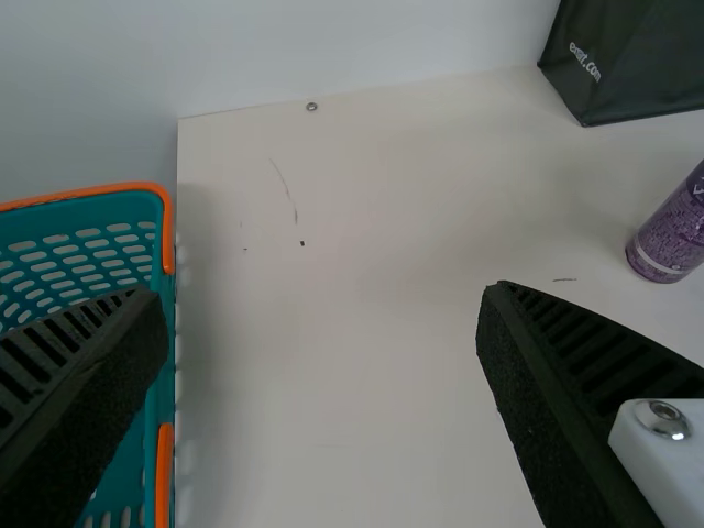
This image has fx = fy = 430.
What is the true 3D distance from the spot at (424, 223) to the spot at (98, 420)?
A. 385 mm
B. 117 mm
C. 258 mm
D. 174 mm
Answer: A.
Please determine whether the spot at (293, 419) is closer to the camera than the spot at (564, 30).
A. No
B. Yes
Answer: B.
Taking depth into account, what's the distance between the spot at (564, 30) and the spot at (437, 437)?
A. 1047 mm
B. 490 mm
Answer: B.
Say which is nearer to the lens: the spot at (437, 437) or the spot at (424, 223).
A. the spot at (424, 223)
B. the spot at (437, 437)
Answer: B.
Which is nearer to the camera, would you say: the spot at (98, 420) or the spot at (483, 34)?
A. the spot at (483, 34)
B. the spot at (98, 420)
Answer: B.
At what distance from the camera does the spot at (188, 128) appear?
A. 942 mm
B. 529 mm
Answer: B.
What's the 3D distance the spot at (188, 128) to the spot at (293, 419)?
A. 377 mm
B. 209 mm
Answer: A.
